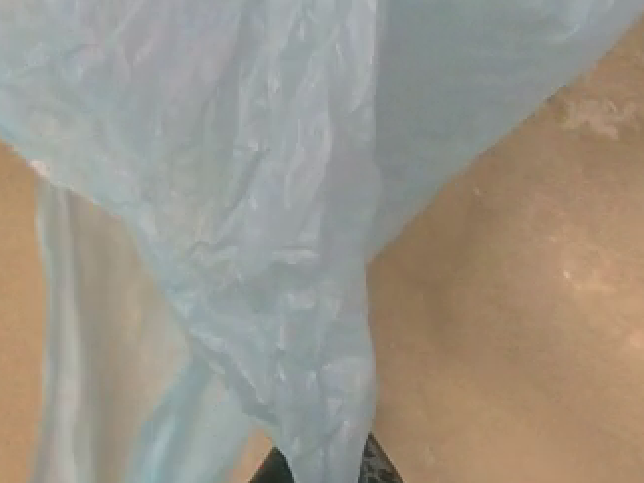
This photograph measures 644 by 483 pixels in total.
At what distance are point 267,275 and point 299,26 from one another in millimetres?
36

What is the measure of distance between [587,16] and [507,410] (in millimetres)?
109

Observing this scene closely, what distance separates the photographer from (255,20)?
5.00 inches

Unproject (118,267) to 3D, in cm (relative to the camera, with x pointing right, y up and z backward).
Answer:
(-5.1, -0.7, -21.8)

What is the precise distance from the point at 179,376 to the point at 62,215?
50mm

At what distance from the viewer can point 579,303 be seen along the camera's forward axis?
0.687ft

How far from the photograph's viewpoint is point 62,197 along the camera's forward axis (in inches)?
8.56

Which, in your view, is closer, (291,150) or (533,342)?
(291,150)

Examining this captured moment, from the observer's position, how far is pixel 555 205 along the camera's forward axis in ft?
0.681

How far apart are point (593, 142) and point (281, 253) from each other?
0.365ft

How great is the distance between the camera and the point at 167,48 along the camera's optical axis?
0.132m

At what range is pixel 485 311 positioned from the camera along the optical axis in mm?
212

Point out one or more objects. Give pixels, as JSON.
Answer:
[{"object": "bag", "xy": [330, 398]}]

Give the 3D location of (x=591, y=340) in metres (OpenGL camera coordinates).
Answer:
(0.066, -0.025, -0.210)

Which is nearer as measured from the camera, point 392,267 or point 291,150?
point 291,150

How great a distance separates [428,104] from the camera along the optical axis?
145 millimetres

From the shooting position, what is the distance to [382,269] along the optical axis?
215mm
